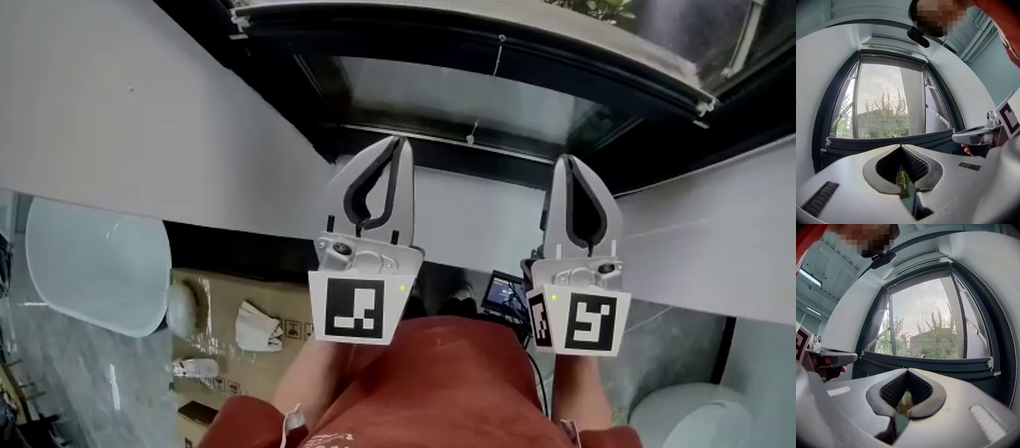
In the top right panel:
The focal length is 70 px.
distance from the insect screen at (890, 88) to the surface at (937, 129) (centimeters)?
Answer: 61.6 centimeters.
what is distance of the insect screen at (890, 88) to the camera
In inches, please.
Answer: 23.3 inches.
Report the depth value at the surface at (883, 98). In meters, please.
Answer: 0.569 meters.
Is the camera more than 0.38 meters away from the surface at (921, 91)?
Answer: Yes.
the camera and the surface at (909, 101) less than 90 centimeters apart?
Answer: Yes.
